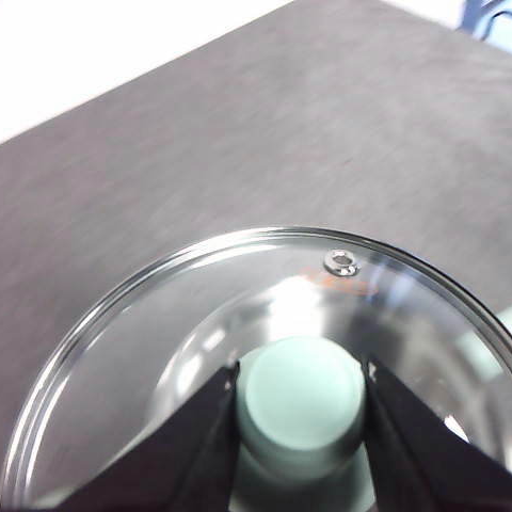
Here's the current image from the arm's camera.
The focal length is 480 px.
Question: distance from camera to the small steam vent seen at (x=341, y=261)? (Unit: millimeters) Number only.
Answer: 176

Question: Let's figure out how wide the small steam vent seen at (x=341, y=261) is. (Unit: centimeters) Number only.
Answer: 1.2

